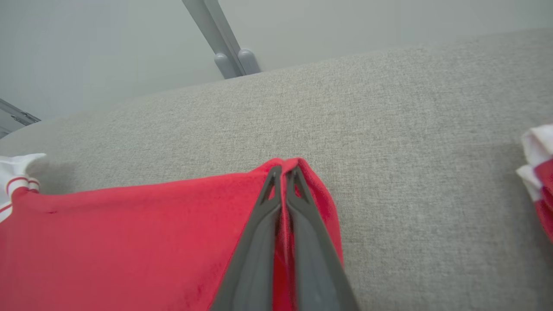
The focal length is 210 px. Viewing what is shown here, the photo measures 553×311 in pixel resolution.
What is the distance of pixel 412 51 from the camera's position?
0.670ft

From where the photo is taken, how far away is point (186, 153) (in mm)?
198

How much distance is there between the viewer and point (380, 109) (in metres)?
0.17

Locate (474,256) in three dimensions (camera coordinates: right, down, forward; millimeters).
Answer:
(104, 53, 106)

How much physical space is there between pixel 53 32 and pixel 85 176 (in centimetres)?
59.4

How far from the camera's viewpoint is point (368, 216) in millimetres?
129

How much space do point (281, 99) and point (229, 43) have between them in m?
0.39

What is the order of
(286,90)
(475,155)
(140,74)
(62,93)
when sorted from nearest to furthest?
(475,155), (286,90), (140,74), (62,93)

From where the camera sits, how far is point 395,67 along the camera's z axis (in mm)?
195

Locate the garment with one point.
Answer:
[130,246]

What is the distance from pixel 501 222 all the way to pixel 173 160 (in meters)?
0.24

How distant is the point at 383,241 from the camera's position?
12.1cm

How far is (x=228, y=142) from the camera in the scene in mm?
191

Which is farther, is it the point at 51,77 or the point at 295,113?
the point at 51,77

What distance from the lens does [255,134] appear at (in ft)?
0.62

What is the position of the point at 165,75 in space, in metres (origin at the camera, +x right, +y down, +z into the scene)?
(-0.325, -0.235, 0.624)

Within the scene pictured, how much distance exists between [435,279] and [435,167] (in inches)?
2.61

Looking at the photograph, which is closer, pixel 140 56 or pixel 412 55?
pixel 412 55
